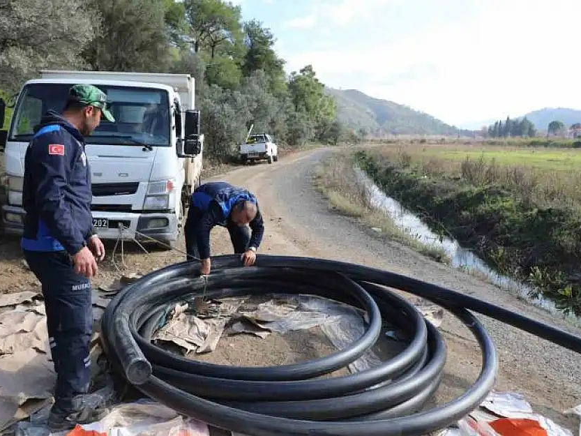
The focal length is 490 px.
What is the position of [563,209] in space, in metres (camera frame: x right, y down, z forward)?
(5.68, -0.18, 10.63)

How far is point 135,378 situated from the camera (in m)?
2.65

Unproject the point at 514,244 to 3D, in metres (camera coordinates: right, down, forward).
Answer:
(4.67, 0.55, 10.58)

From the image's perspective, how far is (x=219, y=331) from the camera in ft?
13.8

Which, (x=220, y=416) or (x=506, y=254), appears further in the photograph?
(x=506, y=254)

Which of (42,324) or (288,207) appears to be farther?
(288,207)

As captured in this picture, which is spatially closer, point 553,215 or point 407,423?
point 407,423

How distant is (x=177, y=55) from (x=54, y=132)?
3082 cm

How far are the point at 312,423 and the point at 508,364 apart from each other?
7.75 ft

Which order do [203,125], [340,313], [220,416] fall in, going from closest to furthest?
[220,416] → [340,313] → [203,125]

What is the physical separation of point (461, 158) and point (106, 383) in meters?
23.9

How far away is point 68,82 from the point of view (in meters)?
5.95

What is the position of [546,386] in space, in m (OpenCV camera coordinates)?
(1.92, 1.27, 3.82)

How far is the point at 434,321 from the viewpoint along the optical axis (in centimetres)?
474

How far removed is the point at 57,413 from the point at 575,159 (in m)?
27.7

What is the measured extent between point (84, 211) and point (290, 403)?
5.25ft

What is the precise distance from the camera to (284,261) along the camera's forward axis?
4742mm

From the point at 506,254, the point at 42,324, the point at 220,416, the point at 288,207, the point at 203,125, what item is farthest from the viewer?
the point at 203,125

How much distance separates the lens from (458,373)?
3910mm

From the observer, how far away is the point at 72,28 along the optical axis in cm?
1075

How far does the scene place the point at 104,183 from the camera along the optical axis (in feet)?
17.9

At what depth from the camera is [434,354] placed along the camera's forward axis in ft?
11.7

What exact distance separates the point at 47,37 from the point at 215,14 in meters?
41.6
